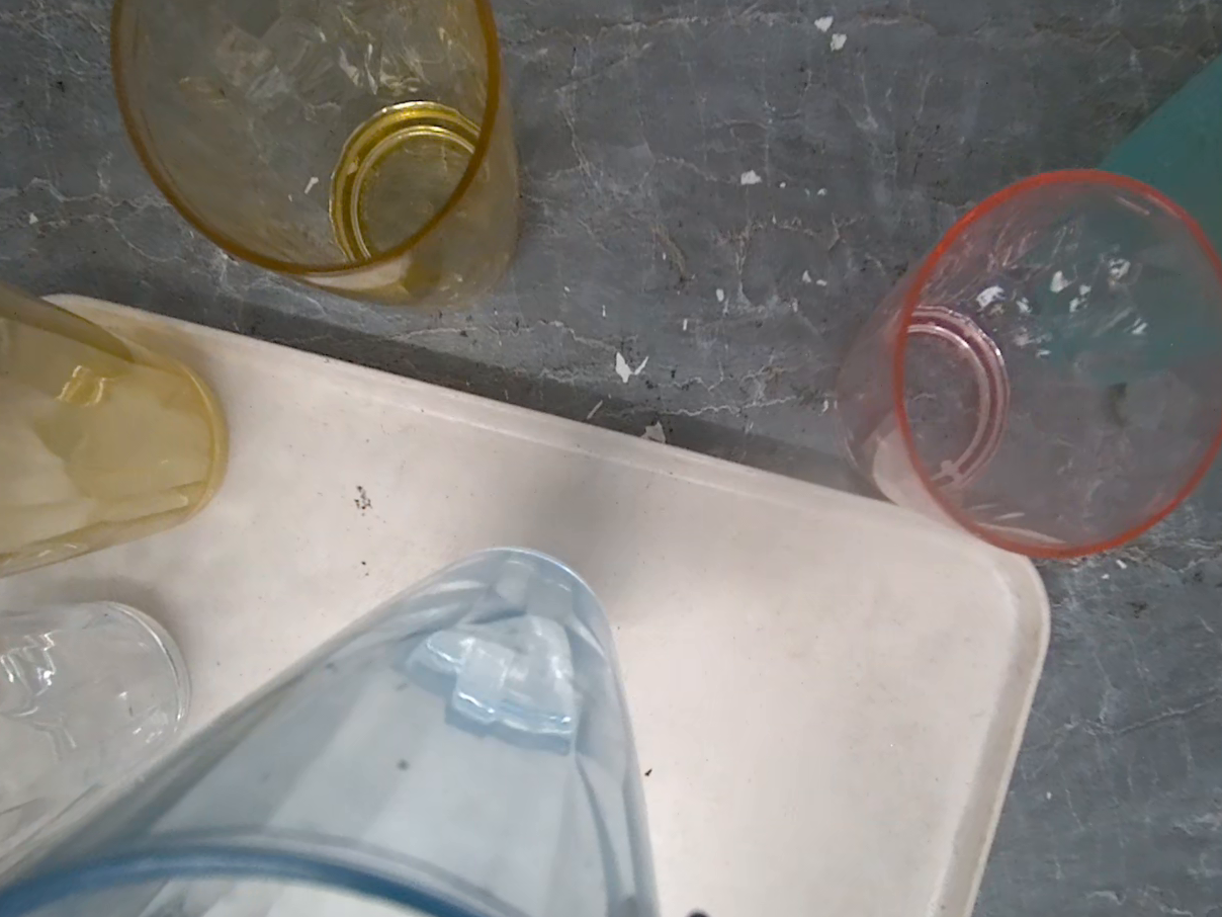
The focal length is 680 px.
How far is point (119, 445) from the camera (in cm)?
18.9
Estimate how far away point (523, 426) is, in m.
0.242
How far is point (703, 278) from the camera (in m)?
0.243
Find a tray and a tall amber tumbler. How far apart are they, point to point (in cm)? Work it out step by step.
Tray: at (833, 640), depth: about 25.5 cm
Tall amber tumbler: at (380, 201), depth: about 23.6 cm
Difference in the image plane: about 21.6 cm
Depth difference = 25.5 - 23.6 = 1.9 cm
Total distance = sqrt(difference in the image plane^2 + depth difference^2) = sqrt(21.6^2 + 1.9^2) = 21.7 cm
